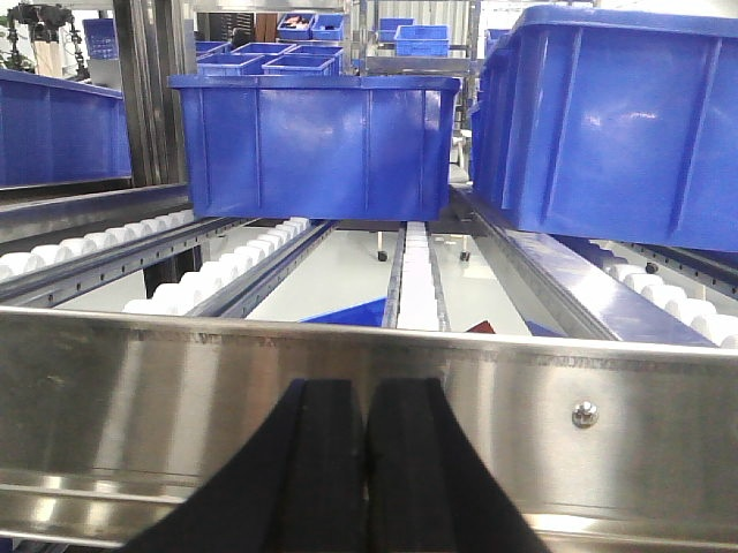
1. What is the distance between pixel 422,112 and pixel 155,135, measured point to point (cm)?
46.0 cm
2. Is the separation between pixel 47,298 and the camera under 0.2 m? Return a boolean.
false
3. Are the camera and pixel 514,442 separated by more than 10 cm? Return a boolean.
true
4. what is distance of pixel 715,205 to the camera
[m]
0.463 m
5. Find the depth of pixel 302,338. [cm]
20.9 cm
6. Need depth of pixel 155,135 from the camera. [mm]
900 mm
